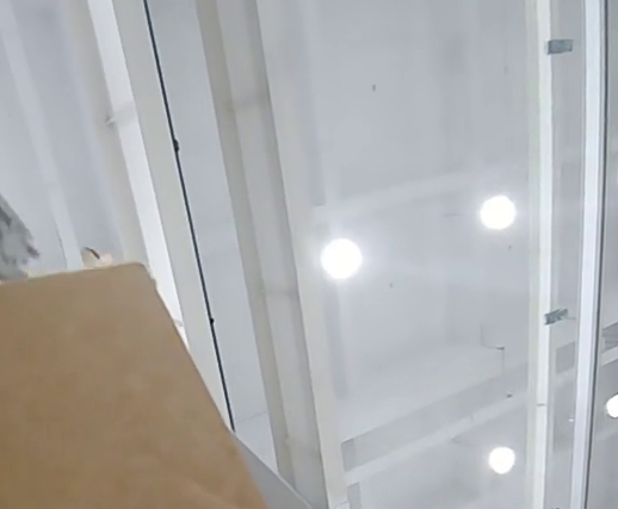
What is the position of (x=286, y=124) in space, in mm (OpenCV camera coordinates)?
(-178, -933, 4635)

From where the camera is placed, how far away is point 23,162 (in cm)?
507.0

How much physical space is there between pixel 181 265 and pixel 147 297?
4668 mm

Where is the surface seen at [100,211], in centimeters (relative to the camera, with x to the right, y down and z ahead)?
(-186.0, -41.2, 520.5)

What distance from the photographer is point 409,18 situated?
183.36 inches

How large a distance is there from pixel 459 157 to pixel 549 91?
83.6 cm

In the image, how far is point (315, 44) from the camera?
4707 millimetres

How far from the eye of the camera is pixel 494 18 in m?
4.614

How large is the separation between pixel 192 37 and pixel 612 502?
207.63 inches

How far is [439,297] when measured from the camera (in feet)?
16.660

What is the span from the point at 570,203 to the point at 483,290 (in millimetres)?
985

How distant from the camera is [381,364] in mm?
5161

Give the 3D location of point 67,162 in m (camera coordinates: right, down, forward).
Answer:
(-2.106, -0.827, 5.114)

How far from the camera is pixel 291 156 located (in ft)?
15.199

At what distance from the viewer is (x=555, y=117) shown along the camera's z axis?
4.248m

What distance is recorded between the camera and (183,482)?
0.059 m
